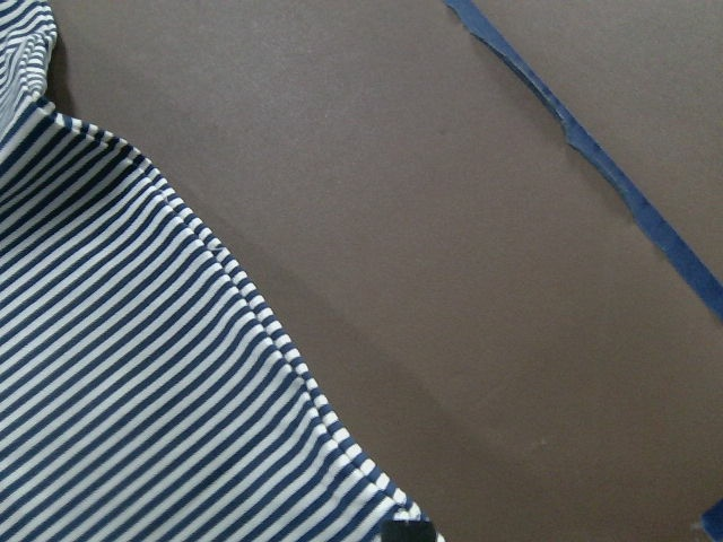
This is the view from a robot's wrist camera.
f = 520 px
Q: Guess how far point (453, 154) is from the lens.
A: 21.9 cm
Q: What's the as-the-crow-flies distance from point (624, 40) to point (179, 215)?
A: 20.4 cm
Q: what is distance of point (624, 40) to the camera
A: 22.7 cm
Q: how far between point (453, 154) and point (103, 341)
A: 15.7 cm
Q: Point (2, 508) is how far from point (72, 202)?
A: 11.6 cm
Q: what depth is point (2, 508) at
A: 18.2 cm
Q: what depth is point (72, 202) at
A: 21.2 cm
